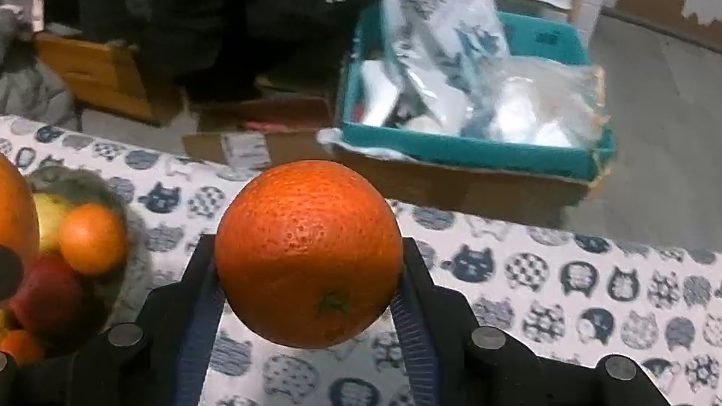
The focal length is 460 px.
The large orange at column 310, row 246 measures 4.0 cm across.
The large orange at column 310, row 246 and the smaller orange at column 94, row 243 are 31.5 cm apart.
Measured from the camera, the farther of the smaller orange at column 94, row 243 and the large orange at column 310, row 246 is the smaller orange.
